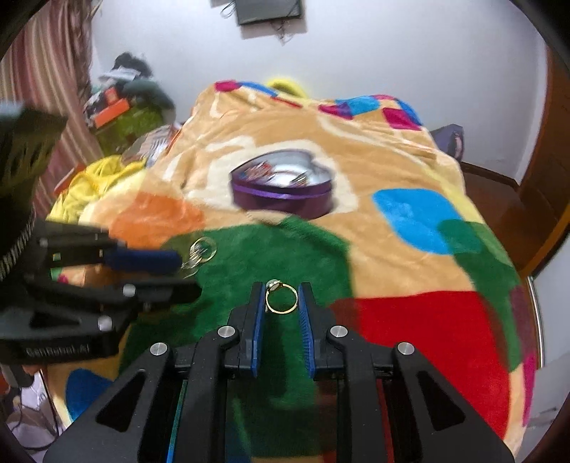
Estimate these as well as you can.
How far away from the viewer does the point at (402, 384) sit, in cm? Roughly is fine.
around 5 cm
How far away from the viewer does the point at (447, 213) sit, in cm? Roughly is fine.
around 18 cm
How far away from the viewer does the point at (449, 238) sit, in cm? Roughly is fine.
around 16 cm
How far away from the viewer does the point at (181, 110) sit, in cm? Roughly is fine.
around 144 cm
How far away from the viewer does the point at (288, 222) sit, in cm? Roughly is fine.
around 18 cm
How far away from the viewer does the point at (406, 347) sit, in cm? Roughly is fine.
around 6 cm
